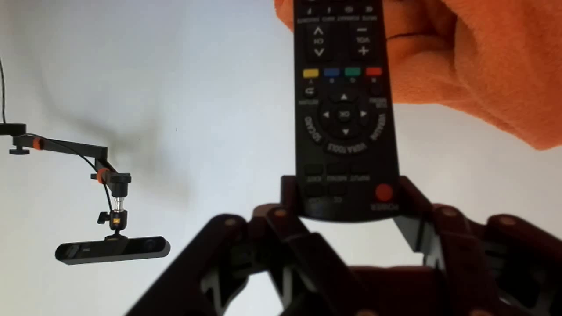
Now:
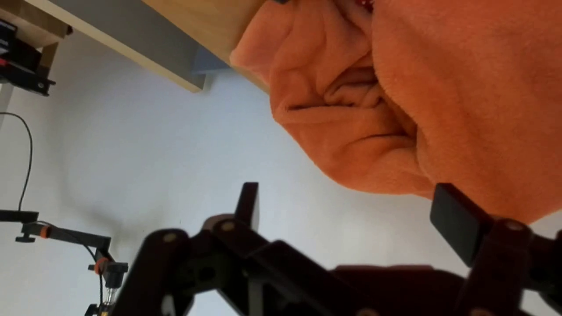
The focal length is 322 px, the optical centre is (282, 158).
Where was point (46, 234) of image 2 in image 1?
[40, 146]
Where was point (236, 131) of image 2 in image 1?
[226, 28]
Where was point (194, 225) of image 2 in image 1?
[191, 133]
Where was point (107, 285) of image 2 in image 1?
[113, 195]
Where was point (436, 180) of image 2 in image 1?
[478, 93]
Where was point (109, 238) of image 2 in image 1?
[105, 148]
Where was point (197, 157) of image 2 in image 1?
[186, 60]
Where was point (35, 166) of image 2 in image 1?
[7, 74]
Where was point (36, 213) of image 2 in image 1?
[23, 125]
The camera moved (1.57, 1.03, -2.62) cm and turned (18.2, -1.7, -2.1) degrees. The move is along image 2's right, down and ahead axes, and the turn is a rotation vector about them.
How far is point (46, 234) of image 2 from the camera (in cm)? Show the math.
In image 1: (40, 146)
Lens distortion: small
Corrected for the turn = (40, 146) rotated by (-18.2, 1.7, 2.1) degrees = (45, 241)
Parallax in y = 241 - 234 = 7 px, too small to triangulate
Depth by eye ≈ 72.9 cm
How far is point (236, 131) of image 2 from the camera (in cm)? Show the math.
In image 1: (226, 28)
Lens distortion: small
Corrected for the turn = (226, 28) rotated by (-18.2, 1.7, 2.1) degrees = (242, 135)
Parallax in x = 242 - 236 = 6 px, too small to triangulate
Depth by eye ≈ 64.8 cm
